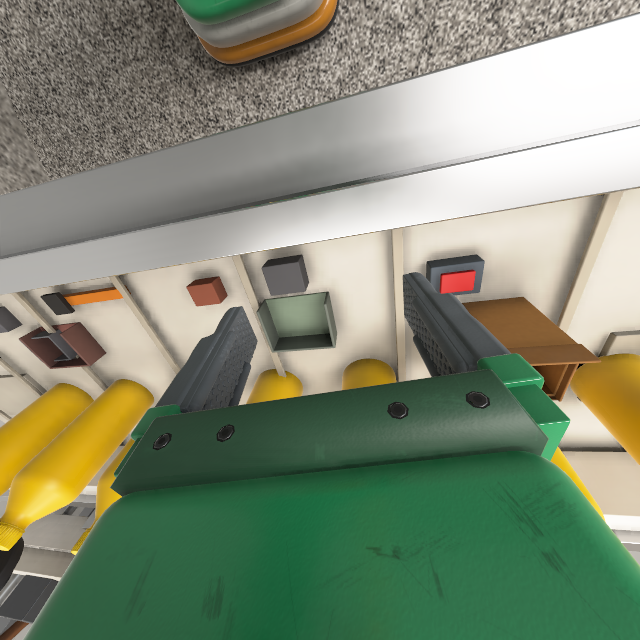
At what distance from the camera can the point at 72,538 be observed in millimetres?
739

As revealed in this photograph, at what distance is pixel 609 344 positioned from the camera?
1.338 feet

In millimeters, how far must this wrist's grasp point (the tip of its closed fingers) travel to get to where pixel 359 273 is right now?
265

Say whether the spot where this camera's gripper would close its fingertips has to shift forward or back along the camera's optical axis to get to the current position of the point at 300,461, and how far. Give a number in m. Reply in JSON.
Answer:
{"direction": "back", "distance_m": 0.100}

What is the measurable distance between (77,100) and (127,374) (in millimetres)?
1208

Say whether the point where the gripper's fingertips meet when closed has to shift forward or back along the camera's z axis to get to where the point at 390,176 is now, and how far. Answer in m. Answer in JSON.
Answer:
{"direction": "forward", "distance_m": 0.042}

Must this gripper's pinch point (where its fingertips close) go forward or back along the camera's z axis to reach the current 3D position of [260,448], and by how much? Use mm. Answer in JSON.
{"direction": "back", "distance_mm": 96}

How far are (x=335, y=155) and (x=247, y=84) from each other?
3.424ft

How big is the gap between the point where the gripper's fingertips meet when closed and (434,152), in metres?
0.176

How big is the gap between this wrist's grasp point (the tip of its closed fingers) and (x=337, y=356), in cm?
36.2

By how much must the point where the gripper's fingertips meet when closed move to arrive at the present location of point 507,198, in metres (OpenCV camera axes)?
(0.140, -0.087, 0.037)

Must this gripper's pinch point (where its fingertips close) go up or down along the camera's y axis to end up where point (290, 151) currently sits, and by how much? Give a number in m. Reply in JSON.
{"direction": "up", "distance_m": 0.146}

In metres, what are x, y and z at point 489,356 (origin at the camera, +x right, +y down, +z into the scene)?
(0.053, 0.011, 0.078)

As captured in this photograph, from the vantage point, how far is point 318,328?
1.530 ft

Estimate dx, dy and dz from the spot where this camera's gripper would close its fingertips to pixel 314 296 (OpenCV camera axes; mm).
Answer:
(-12, -35, 276)

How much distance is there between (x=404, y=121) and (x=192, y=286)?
0.372 m

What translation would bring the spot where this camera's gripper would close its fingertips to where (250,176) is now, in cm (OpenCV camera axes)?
(-6.9, -13.2, 8.6)

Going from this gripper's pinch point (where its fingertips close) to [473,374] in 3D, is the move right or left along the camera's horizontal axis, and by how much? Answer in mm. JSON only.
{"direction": "right", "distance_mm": 36}

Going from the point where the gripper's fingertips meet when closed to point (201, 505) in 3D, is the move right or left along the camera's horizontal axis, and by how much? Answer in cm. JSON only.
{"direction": "left", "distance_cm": 2.6}

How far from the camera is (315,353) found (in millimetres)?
508
